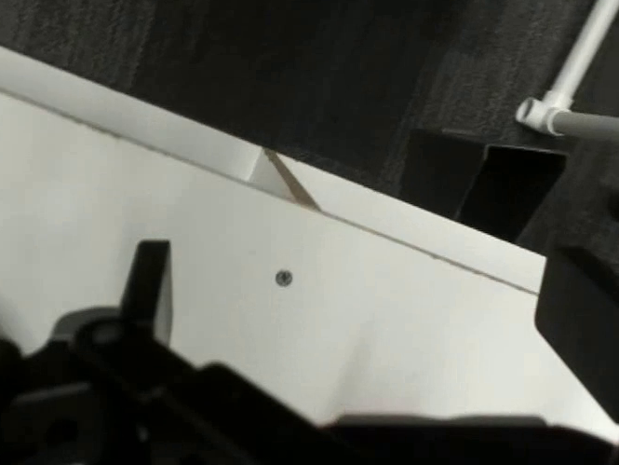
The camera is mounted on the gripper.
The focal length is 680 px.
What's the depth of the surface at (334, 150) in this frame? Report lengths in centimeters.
106 cm
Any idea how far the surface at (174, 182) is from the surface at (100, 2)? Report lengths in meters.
0.78 m
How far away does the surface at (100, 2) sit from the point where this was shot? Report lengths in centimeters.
98 cm
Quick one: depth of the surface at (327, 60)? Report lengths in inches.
41 in
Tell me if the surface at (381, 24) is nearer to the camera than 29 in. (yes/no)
No
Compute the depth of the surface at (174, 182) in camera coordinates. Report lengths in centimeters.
31 cm
